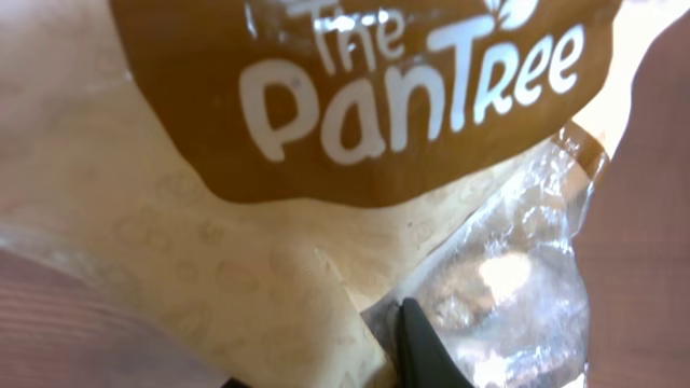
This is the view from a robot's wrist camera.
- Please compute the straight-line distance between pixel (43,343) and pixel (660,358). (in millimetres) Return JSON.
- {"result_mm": 531}
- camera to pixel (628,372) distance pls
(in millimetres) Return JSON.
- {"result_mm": 329}
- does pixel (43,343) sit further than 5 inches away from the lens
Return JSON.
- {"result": true}
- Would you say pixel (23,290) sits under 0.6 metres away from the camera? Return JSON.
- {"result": true}
